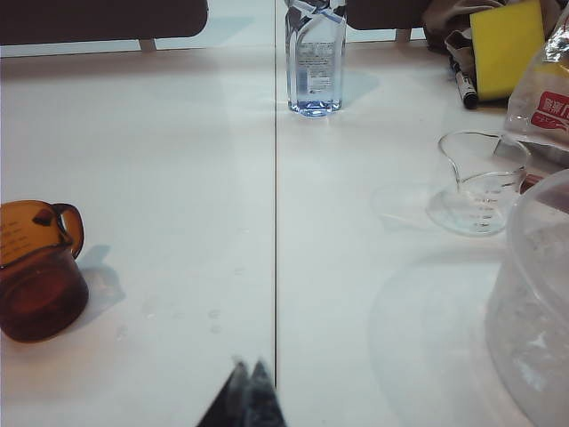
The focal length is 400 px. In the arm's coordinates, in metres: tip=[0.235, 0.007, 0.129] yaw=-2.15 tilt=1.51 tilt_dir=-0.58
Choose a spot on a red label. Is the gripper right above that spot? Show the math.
Red label: at (546, 99)
Spot straight below the gripper: below the picture
Gap right in the picture ≈ 0.215 m
Gap up in the picture ≈ 0.277 m
Picture right, in the arm's axes = (cos(yaw), sin(yaw)) = (cos(-2.15), sin(-2.15)) = (-0.547, -0.837)
Picture up, in the arm's axes = (-sin(yaw), cos(yaw)) = (0.837, -0.547)
Move = gap right * picture right + gap up * picture up = 0.215 * (-0.547, -0.837) + 0.277 * (0.837, -0.547) = (0.114, -0.331) m
Goal = tip + move = (0.235, 0.007) + (0.114, -0.331) = (0.349, -0.324) m
Length of the move = sqrt(0.114^2 + (-0.331)^2) = 0.350 m
Lined up (within 0.02 m)? 0.350 >= 0.02, so no
